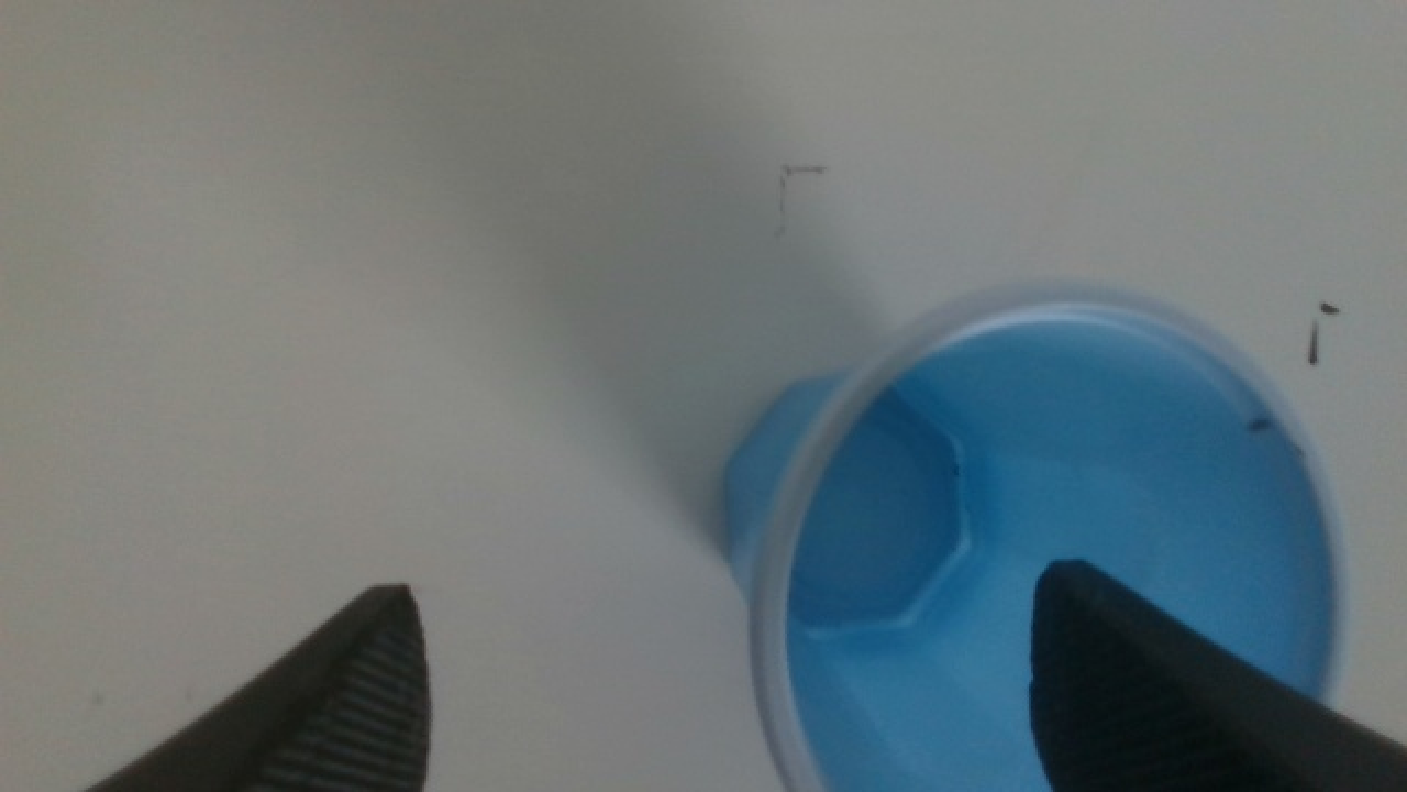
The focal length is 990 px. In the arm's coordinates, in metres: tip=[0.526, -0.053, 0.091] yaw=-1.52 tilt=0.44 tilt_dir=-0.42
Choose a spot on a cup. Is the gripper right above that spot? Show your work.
Cup: pixel (1056, 507)
Spot straight below the gripper: (669, 571)
Offset right in the picture ≈ 0.064 m
Offset up in the picture ≈ 0.010 m
Picture right, in the arm's axes = (cos(yaw), sin(yaw)) = (cos(-1.52), sin(-1.52)) = (0.051, -0.999)
Picture up, in the arm's axes = (-sin(yaw), cos(yaw)) = (0.999, 0.051)
Move = offset right × picture right + offset up × picture up = 0.064 × (0.051, -0.999) + 0.010 × (0.999, 0.051) = (0.013, -0.063) m
Goal = tip + move = (0.526, -0.053) + (0.013, -0.063) = (0.539, -0.116) m
Distance to move = √(0.013² + (-0.063)²) = 0.064 m
Lined up (within 0.02 m)? 0.064 ≥ 0.02, so no
